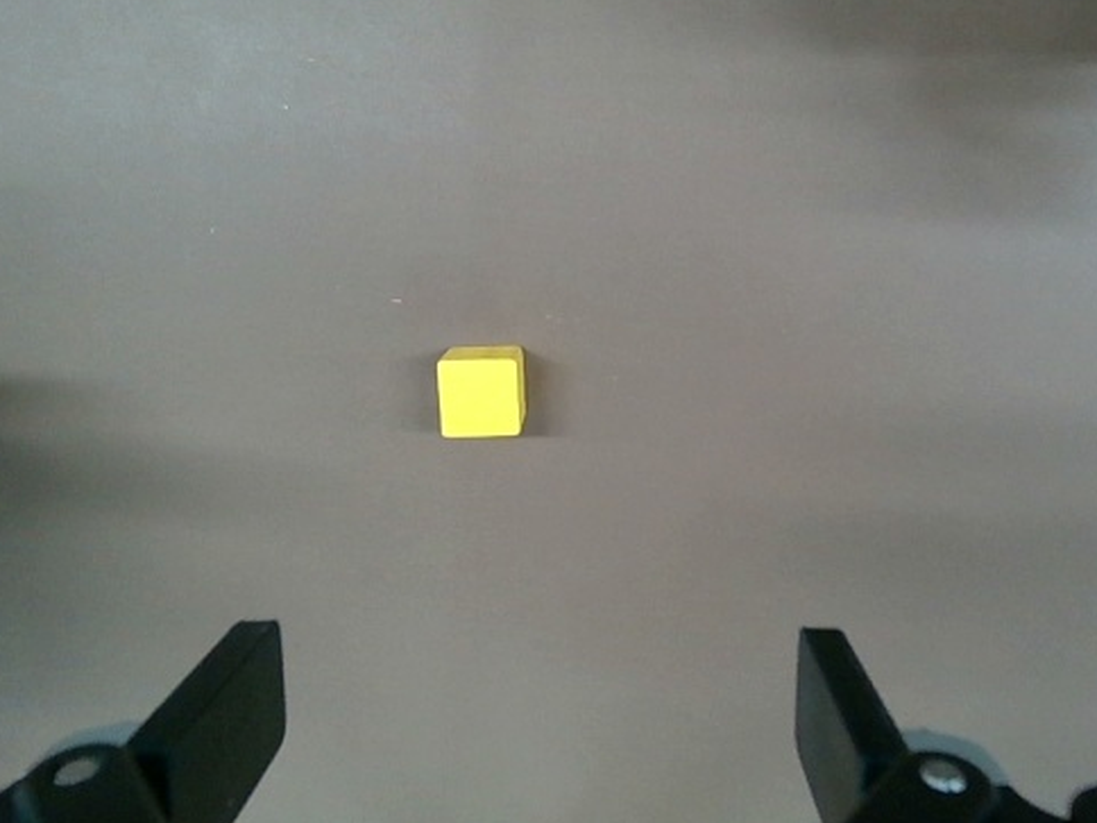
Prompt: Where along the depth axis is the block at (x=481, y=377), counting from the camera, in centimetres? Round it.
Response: 54 centimetres

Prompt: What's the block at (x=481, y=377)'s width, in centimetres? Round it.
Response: 5 centimetres

